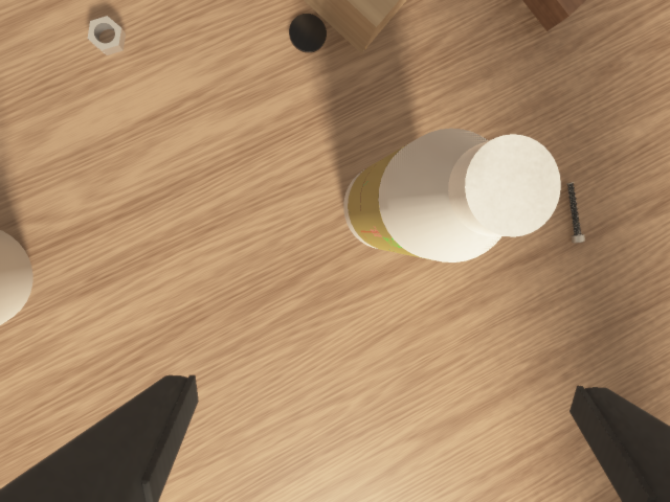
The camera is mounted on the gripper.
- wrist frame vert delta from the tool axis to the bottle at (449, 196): Up 22 mm
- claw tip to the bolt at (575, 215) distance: 253 mm
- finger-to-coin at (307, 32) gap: 238 mm
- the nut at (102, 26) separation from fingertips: 259 mm
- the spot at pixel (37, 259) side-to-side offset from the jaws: Left 178 mm
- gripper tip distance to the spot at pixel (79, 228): 230 mm
